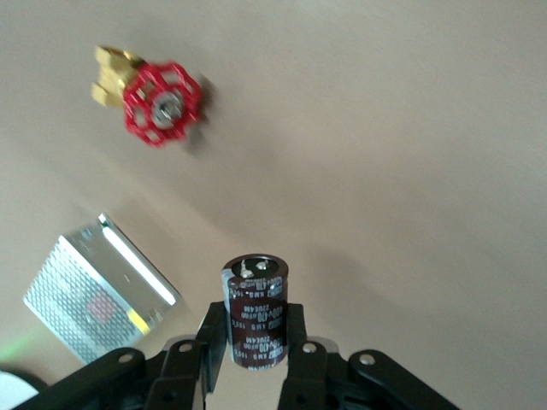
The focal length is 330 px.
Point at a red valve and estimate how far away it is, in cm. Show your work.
Location: (162, 98)
Edges: (138, 136), (184, 71)
Size in pixels = sqrt((184 - 138)^2 + (136 - 71)^2) = 80 px
Real size: about 4.6 cm
Distance from the camera = focal length * real size / size in pixels = 330 * 4.6 / 80 = 19.0 cm
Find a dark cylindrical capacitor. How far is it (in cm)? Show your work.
Location: (253, 278)
Edges: (255, 254), (255, 370)
Size in pixels = 370 - 254 = 116 px
Real size: about 5.4 cm
Distance from the camera = focal length * real size / size in pixels = 330 * 5.4 / 116 = 15.4 cm
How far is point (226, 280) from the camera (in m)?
0.149
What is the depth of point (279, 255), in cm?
23.9
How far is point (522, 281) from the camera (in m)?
0.190
